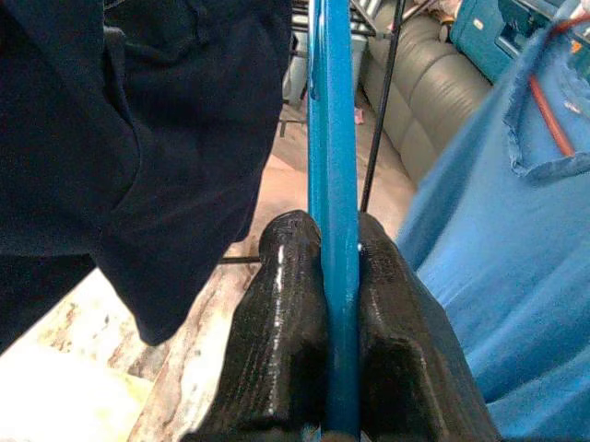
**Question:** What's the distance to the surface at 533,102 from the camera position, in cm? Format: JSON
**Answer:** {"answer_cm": 36.6}

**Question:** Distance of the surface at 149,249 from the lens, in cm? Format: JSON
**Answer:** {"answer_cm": 29.0}

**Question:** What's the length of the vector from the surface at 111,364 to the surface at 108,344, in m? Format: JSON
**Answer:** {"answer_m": 0.042}

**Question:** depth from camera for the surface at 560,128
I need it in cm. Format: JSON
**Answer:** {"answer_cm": 33.1}

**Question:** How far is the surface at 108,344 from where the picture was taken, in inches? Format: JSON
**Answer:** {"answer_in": 30.3}

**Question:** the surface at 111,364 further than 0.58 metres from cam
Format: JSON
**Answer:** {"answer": true}

